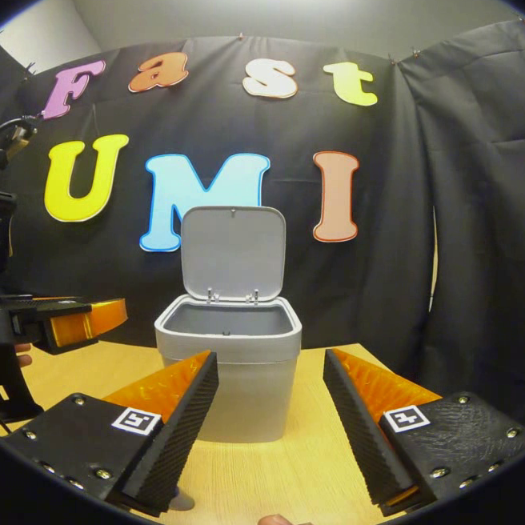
depth of the bin lid: 17 inches.
depth of the grey bin: 18 inches.
the bin lid width (real): 7 inches.
